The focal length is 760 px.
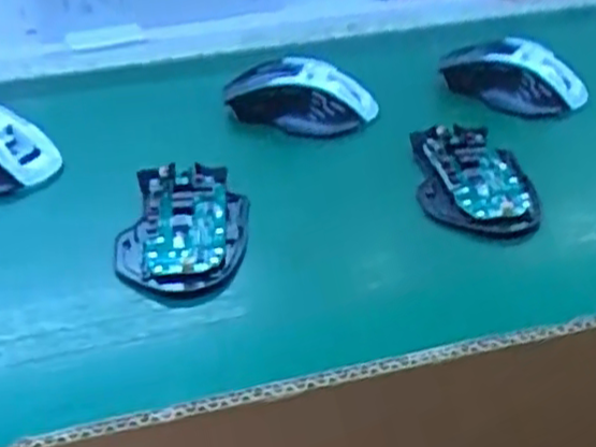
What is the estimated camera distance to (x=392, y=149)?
0.517 metres

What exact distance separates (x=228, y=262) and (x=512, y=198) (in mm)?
177

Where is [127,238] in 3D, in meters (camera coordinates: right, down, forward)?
(-0.101, 0.009, 0.450)

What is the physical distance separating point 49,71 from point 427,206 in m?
0.425

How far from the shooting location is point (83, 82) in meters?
0.693

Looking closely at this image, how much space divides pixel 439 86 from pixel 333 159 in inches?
5.30

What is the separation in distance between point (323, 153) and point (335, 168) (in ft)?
0.076

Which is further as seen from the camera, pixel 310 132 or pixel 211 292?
pixel 310 132

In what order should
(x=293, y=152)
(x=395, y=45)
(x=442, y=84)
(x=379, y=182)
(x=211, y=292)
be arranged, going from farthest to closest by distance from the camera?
(x=395, y=45) → (x=442, y=84) → (x=293, y=152) → (x=379, y=182) → (x=211, y=292)

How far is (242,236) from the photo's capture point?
1.462ft

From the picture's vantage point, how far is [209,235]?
17.47 inches

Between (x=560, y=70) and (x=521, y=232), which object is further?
(x=560, y=70)

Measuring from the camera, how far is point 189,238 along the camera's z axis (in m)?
0.435

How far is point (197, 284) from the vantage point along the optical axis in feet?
1.387

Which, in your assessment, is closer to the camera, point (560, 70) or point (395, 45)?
point (560, 70)

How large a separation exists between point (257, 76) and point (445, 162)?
0.554 feet

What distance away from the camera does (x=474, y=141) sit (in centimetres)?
50.3

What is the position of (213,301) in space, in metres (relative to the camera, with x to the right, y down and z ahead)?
(-0.045, 0.042, 0.406)

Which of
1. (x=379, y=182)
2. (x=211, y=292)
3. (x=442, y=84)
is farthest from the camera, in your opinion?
(x=442, y=84)

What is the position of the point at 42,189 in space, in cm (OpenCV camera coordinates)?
(-16.6, -2.2, 49.6)

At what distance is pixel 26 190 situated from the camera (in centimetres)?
51.2

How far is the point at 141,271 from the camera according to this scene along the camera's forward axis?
433 millimetres

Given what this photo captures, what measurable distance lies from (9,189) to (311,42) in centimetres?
29.5
